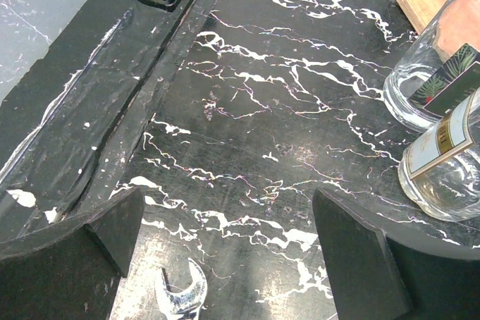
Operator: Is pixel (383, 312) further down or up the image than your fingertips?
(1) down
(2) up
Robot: 1
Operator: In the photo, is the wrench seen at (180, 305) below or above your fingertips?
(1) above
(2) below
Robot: 2
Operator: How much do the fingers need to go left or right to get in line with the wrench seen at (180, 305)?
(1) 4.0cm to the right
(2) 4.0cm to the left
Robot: 2
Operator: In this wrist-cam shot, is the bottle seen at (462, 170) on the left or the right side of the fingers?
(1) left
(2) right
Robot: 2
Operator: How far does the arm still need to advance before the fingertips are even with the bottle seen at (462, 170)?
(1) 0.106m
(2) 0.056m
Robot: 2
